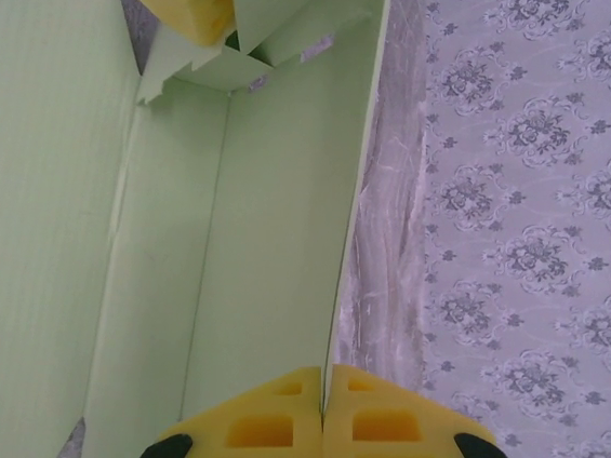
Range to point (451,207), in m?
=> ~0.43 meters
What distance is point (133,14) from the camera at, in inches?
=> ~7 inches
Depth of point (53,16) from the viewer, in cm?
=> ~15 centimeters
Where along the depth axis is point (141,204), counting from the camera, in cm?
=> ~17 centimeters
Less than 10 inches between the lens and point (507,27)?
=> no
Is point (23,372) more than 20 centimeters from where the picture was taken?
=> no
